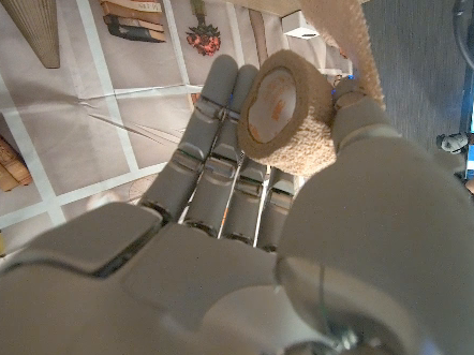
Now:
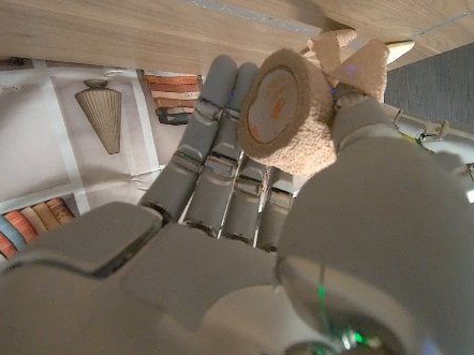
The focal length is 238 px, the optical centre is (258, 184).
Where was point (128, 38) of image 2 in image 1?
out of view
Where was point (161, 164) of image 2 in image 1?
[116, 90]
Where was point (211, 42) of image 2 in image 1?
out of view
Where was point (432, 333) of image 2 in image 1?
on the gripper
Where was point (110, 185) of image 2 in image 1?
[53, 107]
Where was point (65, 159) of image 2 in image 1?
out of view
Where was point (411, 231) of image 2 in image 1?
on the gripper
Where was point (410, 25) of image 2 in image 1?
out of view
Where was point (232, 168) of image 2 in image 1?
moved
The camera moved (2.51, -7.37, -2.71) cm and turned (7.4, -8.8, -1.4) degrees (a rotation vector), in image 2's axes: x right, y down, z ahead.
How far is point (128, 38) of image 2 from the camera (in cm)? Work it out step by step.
In image 1: out of view, so can't triangulate
Depth ~ 39.0 cm
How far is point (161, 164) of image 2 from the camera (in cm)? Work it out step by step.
In image 1: (116, 90)
Lens distortion: small, but non-square pixels can throw off triangulation
Depth ~ 55.4 cm
